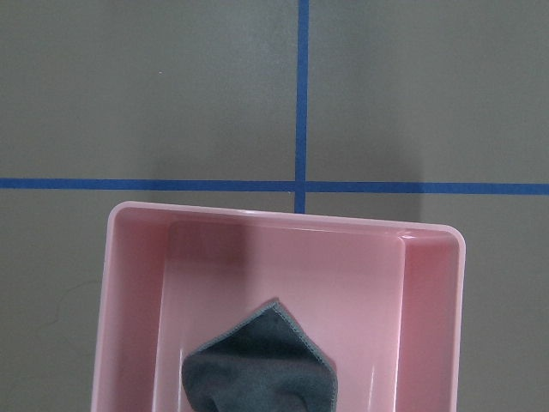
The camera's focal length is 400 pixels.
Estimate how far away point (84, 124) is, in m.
0.39
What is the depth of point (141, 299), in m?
0.33
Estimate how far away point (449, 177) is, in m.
0.37
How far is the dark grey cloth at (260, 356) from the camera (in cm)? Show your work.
True size ~ 12.4 cm
Opposite edges: (190, 356), (323, 356)
Size in the image = 323 - 190 = 133 px
Distance from the camera = focal length * true size / size in the image = 400 * 12.4 / 133 = 37.3 cm
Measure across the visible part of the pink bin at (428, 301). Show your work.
True size ~ 24.8 cm
Opposite edges: (100, 306), (459, 326)
Size in the image = sqrt((459 - 100)**2 + (326 - 306)**2) = 360 px
